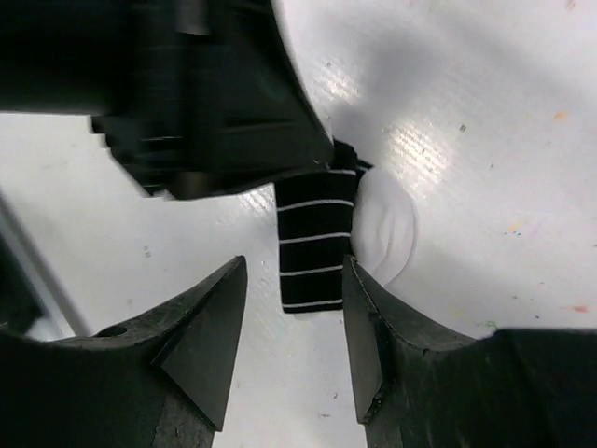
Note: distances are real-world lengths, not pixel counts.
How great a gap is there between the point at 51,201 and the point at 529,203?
1.141ft

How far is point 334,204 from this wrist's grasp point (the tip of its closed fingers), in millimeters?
54

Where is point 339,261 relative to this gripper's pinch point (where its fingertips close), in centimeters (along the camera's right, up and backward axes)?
(2.3, -0.2, -4.3)

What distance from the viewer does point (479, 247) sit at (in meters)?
0.190

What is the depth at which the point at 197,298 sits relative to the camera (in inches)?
3.93

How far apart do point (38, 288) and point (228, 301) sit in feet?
0.896

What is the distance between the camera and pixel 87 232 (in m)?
0.288

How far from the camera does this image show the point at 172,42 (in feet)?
0.302

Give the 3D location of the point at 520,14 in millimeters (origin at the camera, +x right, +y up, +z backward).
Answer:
(112, 108, -189)

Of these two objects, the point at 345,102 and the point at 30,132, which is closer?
the point at 345,102

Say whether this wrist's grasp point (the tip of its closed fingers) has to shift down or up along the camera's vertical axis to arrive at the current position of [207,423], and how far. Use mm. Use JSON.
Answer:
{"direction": "down", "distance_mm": 34}

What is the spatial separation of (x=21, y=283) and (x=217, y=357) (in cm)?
29.5

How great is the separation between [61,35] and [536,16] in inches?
8.36

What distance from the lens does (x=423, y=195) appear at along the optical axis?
20.1 cm

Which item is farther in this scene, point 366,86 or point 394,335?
point 366,86

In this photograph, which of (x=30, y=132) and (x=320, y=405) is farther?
(x=30, y=132)

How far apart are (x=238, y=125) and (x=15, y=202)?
0.307 m

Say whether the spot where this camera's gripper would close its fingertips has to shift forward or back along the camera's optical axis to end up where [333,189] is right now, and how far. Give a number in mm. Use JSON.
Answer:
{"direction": "forward", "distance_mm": 42}

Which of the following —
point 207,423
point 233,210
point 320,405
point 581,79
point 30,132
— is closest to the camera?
point 207,423

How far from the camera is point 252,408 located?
23.0cm

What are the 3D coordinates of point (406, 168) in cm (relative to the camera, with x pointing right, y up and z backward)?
(5.6, 3.0, -20.5)

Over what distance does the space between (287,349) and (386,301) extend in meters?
0.142

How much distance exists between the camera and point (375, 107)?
8.39 inches

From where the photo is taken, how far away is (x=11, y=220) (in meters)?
0.320

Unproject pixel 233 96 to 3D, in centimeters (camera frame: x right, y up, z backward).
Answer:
(-2.3, 4.0, -11.6)

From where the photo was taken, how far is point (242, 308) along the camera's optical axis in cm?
13.9

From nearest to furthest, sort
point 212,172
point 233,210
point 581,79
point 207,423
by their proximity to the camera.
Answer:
1. point 207,423
2. point 212,172
3. point 581,79
4. point 233,210
